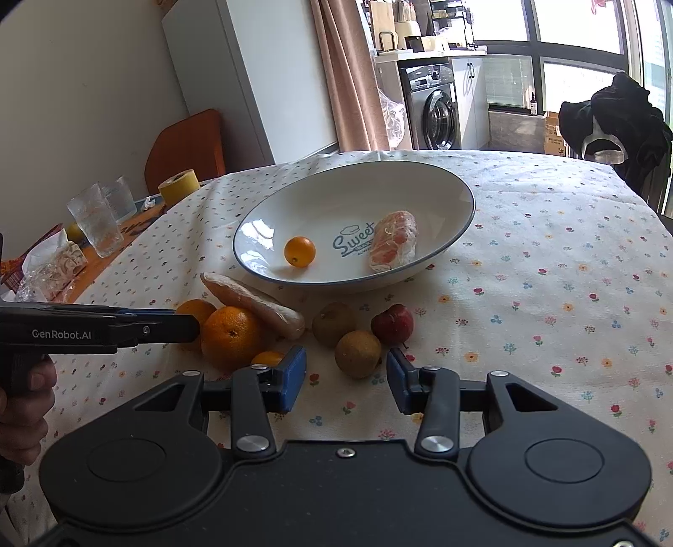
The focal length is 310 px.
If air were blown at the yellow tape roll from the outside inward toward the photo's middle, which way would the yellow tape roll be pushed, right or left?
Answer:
right
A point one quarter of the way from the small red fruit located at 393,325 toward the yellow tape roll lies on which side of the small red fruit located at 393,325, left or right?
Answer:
left
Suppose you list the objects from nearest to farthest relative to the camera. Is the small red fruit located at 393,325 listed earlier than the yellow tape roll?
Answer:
yes
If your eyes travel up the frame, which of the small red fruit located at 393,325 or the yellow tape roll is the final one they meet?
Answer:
the yellow tape roll
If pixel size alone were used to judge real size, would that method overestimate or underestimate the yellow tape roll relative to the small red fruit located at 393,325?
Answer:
underestimate
